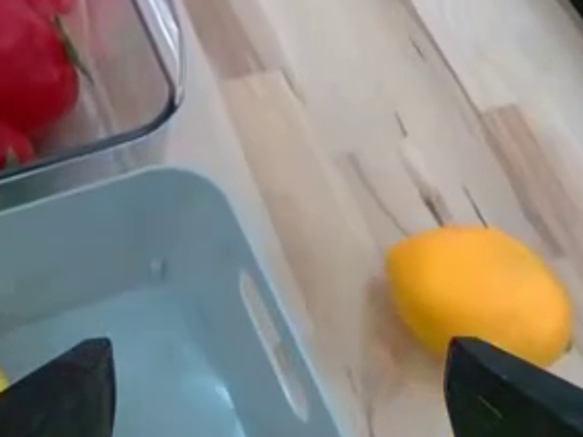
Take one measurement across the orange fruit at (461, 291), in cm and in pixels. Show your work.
Physical span ≈ 6.8 cm
Endpoints: (390, 284), (570, 302)
Span in the image = √((570 − 390)² + (302 − 284)²) = 181 px
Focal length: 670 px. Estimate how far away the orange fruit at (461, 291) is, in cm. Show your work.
Depth = focal length × physical span / span in the image = 670 × 6.8 / 181 = 25.2 cm
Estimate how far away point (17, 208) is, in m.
0.220
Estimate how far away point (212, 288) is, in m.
0.261
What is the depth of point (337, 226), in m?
0.322
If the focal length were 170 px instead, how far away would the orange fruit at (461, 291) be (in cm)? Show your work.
Depth = focal length × physical span / span in the image = 170 × 6.8 / 181 = 6.4 cm
